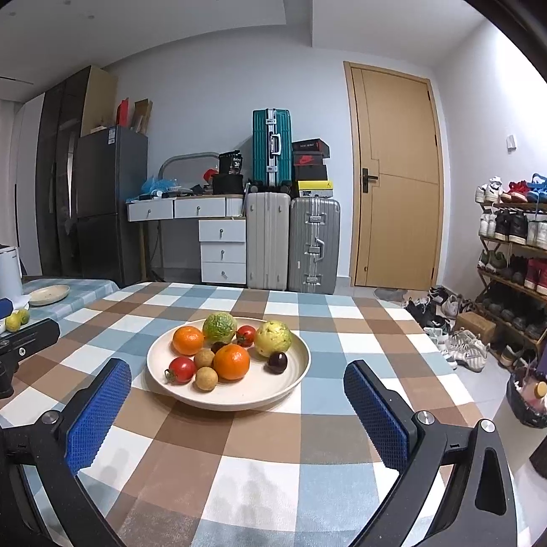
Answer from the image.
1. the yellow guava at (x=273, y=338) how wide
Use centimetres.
I'd estimate 4.9 cm.
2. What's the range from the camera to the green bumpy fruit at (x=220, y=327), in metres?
Around 0.351 m.
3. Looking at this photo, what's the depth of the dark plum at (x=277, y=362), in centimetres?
I'd say 29.8 cm.
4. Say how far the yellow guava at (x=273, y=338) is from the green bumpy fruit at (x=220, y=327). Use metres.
I'd say 0.077 m.
